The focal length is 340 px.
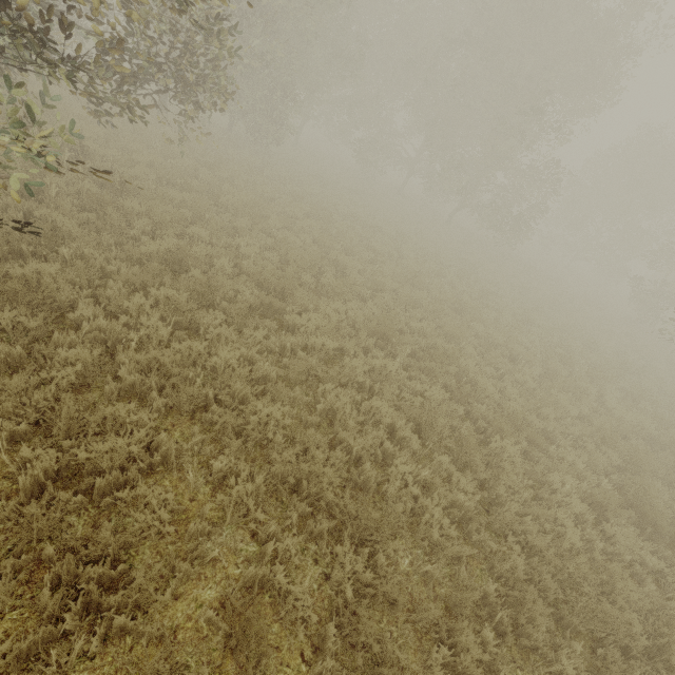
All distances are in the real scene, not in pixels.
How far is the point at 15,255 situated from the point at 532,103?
2095cm

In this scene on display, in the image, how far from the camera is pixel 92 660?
2.64 m

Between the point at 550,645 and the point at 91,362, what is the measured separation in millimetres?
6950

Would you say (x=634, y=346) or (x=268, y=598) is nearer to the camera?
(x=268, y=598)

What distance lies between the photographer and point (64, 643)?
266cm

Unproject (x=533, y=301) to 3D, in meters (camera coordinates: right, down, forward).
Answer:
(9.95, -1.85, 17.17)

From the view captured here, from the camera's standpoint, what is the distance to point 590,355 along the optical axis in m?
12.8

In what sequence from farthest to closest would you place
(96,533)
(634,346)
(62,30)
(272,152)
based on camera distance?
(272,152), (634,346), (62,30), (96,533)

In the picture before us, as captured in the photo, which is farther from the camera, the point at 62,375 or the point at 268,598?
the point at 62,375

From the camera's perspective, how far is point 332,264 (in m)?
10.9

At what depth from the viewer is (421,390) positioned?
6.97 metres

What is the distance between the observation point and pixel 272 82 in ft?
54.8

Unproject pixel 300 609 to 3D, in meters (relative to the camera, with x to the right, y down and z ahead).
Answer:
(-0.33, 2.42, 3.01)

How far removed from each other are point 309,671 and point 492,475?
12.9ft

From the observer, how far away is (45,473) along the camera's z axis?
3.34 metres

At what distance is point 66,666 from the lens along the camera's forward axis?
8.15 feet

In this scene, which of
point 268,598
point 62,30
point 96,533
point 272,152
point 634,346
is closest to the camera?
point 96,533

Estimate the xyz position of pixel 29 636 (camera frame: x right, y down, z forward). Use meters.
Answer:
(-2.18, 2.11, 2.38)

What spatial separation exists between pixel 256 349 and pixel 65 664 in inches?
162

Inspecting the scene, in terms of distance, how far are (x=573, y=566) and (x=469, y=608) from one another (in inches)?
77.1

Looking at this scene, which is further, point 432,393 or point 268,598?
point 432,393

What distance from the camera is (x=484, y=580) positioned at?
4.44m
